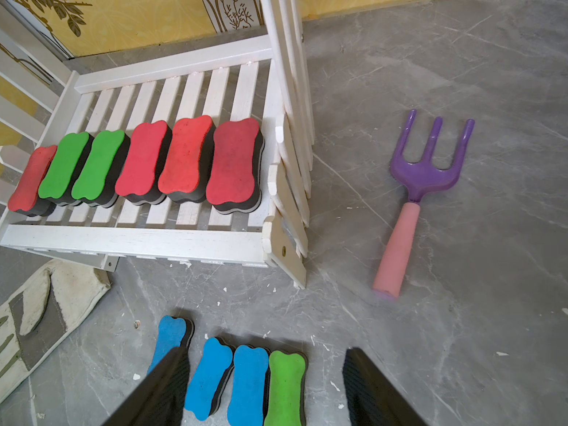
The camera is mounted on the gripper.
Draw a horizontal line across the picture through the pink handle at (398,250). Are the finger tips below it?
Yes.
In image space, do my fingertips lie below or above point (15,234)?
In the picture, the fingertips are below point (15,234).
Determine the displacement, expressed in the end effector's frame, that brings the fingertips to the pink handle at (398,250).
The gripper should go 14.3 centimeters to the right, 5.4 centimeters down and 15.8 centimeters forward.
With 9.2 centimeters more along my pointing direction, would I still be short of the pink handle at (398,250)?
yes
